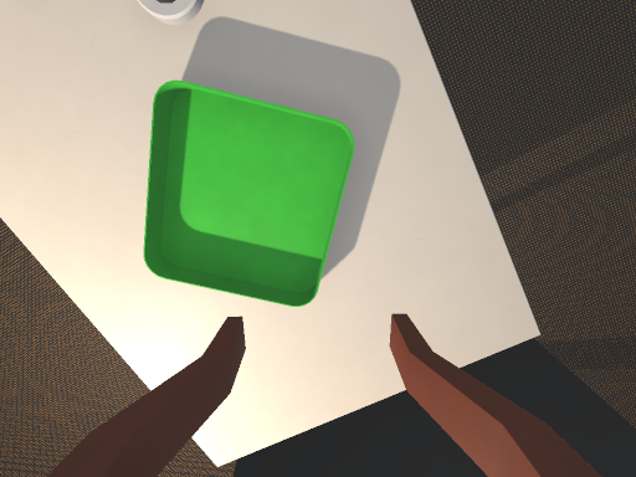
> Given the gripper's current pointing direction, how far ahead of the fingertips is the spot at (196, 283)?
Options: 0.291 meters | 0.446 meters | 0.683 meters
0.291 meters
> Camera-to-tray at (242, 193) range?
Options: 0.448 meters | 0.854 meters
0.448 meters
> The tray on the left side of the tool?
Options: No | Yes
Yes
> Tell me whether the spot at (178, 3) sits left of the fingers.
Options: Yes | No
Yes
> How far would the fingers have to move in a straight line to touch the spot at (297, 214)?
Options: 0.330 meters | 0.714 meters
0.330 meters
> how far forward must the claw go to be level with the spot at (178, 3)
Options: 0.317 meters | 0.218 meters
0.317 meters
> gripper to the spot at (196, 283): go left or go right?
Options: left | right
left
